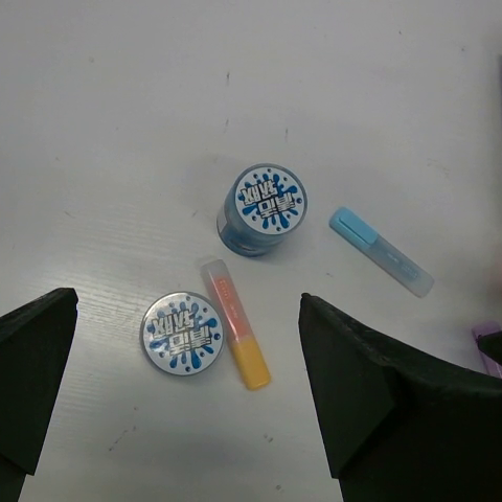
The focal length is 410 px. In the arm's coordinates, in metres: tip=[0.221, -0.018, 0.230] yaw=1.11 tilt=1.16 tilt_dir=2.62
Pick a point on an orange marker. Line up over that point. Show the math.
Orange marker: pixel (245, 347)
Spot straight below the gripper: (161, 333)
Error right in the image ≈ 0.076 m
Error up in the image ≈ -0.006 m
Image right, in the arm's axes = (cos(yaw), sin(yaw)) = (cos(1.11), sin(1.11)) = (0.445, 0.896)
Image up, in the arm's axes = (-sin(yaw), cos(yaw)) = (-0.896, 0.445)
Move = error right * image right + error up * image up = 0.076 * (0.445, 0.896) + (-0.006) * (-0.896, 0.445) = (0.039, 0.065) m
Goal = tip + move = (0.221, -0.018) + (0.039, 0.065) = (0.260, 0.047) m
Distance to move = sqrt(0.039^2 + 0.065^2) = 0.076 m
Lined up before moving (within 0.02 m)? 0.076 >= 0.02, so no
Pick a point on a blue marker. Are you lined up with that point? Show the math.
Blue marker: pixel (346, 224)
Spot straight below the gripper: (161, 333)
Error right in the image ≈ 0.177 m
Error up in the image ≈ 0.112 m
Image right, in the arm's axes = (cos(yaw), sin(yaw)) = (cos(1.11), sin(1.11)) = (0.445, 0.896)
Image up, in the arm's axes = (-sin(yaw), cos(yaw)) = (-0.896, 0.445)
Move = error right * image right + error up * image up = 0.177 * (0.445, 0.896) + 0.112 * (-0.896, 0.445) = (-0.022, 0.208) m
Goal = tip + move = (0.221, -0.018) + (-0.022, 0.208) = (0.199, 0.190) m
Distance to move = sqrt((-0.022)^2 + 0.208^2) = 0.209 m
Lined up (within 0.02 m)? 0.209 >= 0.02, so no
